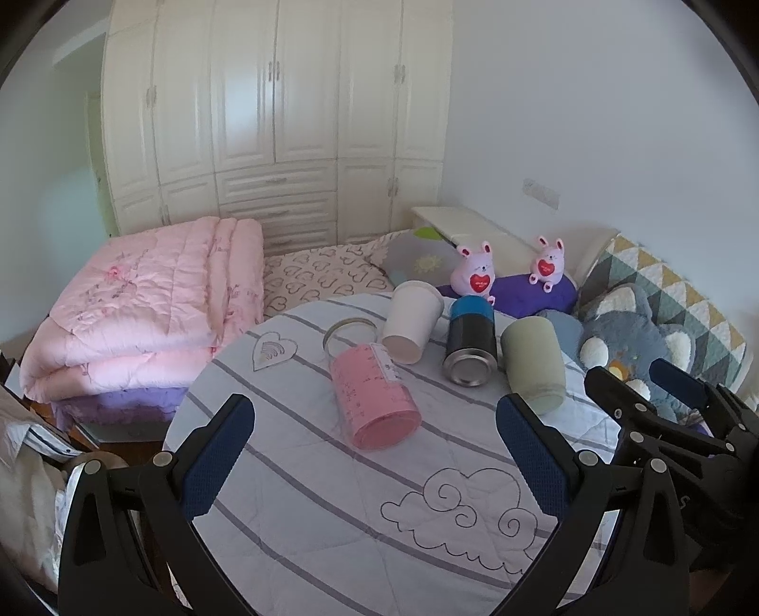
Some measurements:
What's the white paper cup at x=417, y=304's width? No need to be exact. Reply in plain English.
The real width of the white paper cup at x=417, y=304 is roughly 6cm.
Estimate depth: the striped cloth. No need to be exact. Reply in plain English.
The striped cloth lies at roughly 20cm from the camera.
Could you tell me how long the white paper cup at x=417, y=304 is in the real world? No need to be exact. Reply in plain English.
At its longest, the white paper cup at x=417, y=304 measures roughly 11cm.
Okay, the white paper cup at x=417, y=304 versus the pink quilt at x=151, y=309: which one's closer to the camera? Reply in plain English.
Between the white paper cup at x=417, y=304 and the pink quilt, the one that comes first in depth is the white paper cup.
